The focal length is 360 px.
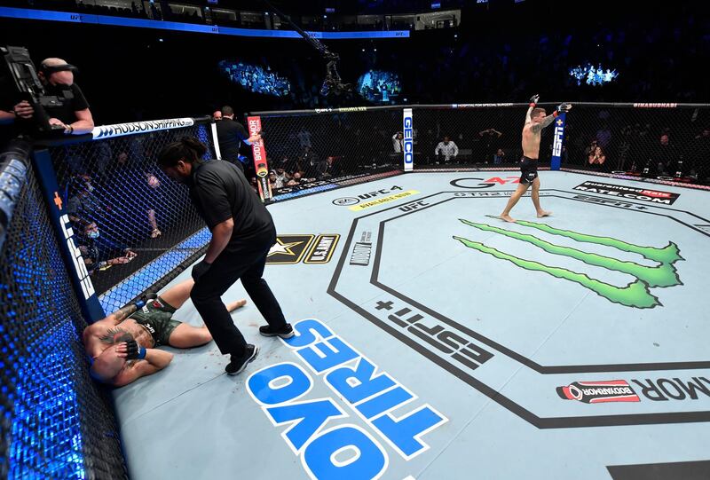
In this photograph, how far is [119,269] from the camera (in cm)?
385

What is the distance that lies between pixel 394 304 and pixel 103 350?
75.9 inches

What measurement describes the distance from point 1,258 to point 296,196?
17.4ft

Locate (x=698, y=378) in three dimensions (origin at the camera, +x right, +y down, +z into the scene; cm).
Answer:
(191, 77, 198)

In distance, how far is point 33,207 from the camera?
5.69 ft

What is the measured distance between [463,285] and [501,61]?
39.5 ft

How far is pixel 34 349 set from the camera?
4.33 feet

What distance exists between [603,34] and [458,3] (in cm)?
611

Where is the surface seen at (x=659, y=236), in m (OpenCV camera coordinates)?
(3.29, -0.04, 3.83)

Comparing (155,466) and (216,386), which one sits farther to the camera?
(216,386)

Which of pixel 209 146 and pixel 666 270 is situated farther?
pixel 209 146

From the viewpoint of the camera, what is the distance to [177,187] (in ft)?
17.1

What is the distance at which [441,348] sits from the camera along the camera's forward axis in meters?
2.32

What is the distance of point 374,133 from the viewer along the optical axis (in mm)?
9656

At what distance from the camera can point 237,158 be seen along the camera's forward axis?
4.94 m

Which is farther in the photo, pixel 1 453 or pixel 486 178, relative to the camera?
pixel 486 178

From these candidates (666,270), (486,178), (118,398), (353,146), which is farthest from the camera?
(353,146)

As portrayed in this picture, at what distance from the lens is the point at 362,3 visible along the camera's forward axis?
16.5 m

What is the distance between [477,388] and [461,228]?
2603mm

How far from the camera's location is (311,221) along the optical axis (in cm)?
488

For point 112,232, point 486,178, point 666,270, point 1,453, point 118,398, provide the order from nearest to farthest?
point 1,453
point 118,398
point 666,270
point 112,232
point 486,178

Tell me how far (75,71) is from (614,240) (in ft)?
16.7

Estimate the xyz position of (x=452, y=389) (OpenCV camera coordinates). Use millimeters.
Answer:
(546, 838, 1999)
